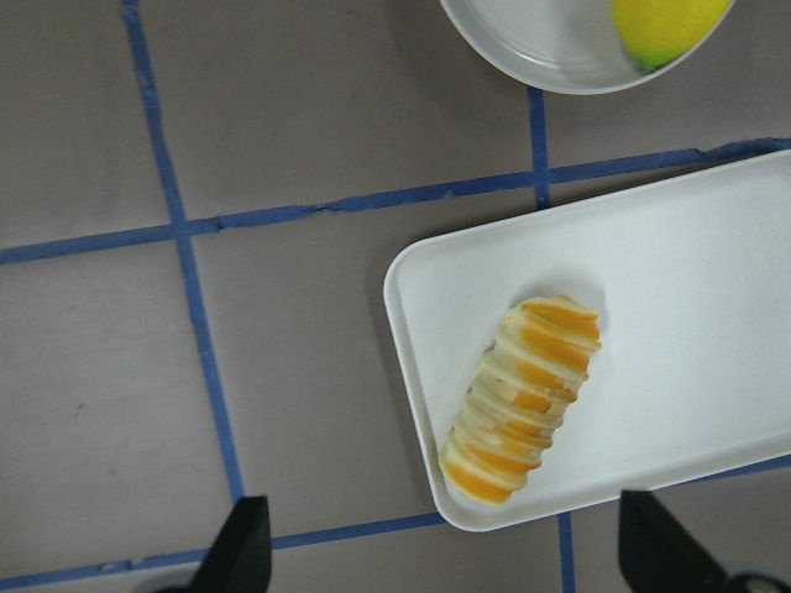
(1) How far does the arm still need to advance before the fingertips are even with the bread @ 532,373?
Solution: 19.9 cm
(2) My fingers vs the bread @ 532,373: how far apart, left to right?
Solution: right: 7.1 cm
